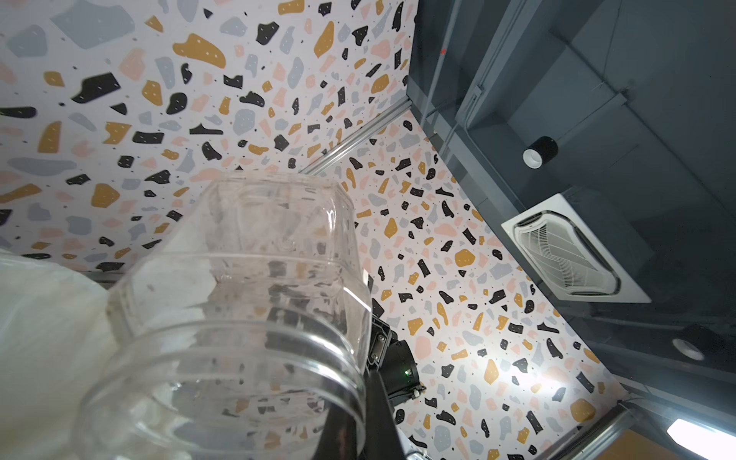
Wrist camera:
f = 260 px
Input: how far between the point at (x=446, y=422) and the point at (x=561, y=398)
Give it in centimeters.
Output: 33.5
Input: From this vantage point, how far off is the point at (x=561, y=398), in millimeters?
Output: 737
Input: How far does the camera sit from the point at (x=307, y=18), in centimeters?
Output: 45.4
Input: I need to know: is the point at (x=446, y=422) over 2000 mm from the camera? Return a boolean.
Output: False
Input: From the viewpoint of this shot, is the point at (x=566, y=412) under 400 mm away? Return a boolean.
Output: False
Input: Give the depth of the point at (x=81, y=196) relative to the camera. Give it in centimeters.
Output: 45.3
